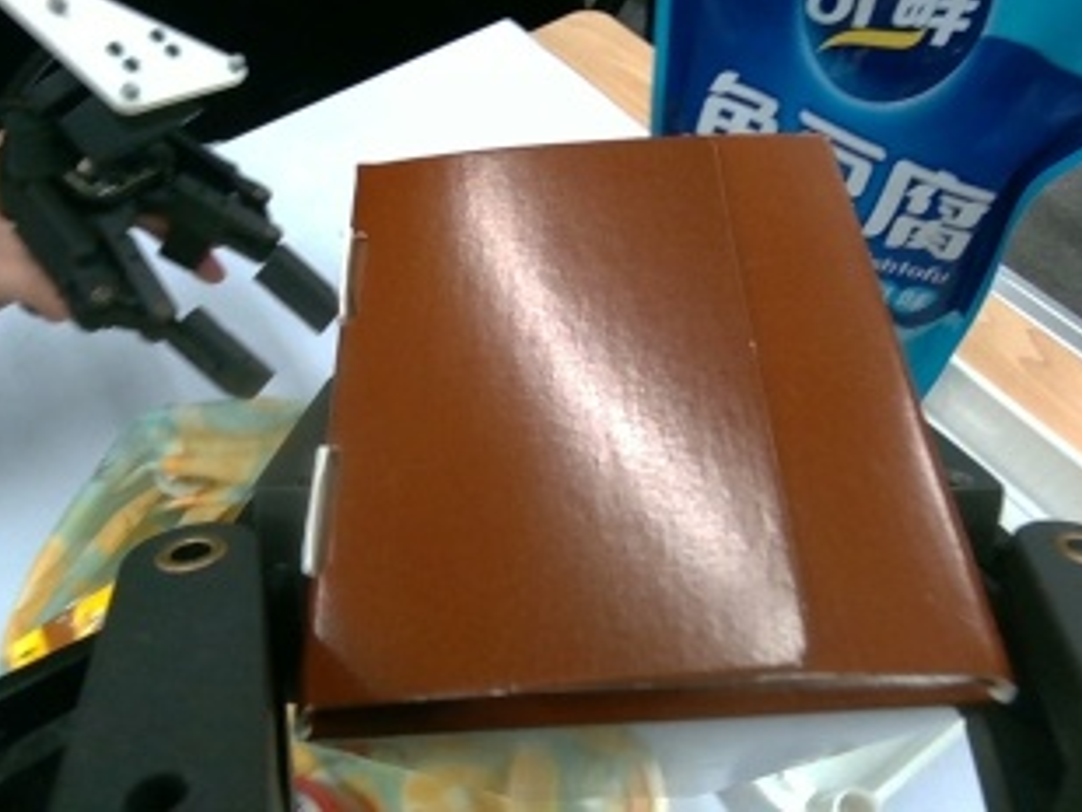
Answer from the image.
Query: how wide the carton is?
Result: 5.9cm.
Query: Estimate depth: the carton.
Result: 7.8cm.
